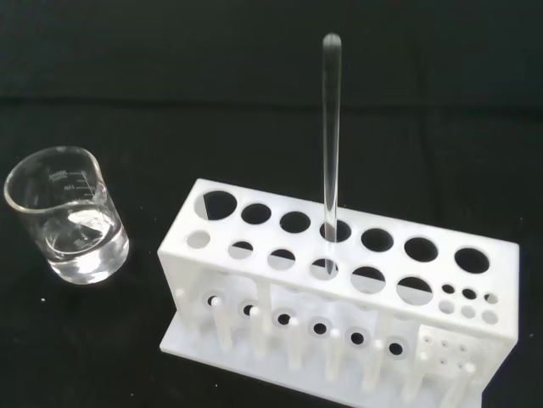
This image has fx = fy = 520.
What's the distance to the surface at x=380, y=366 from the camera position? 13.4in
Please report the distance between the lens and the surface at x=144, y=224. 18.6in
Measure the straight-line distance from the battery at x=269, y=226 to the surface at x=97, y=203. I can't tell, because I don't see any battery.
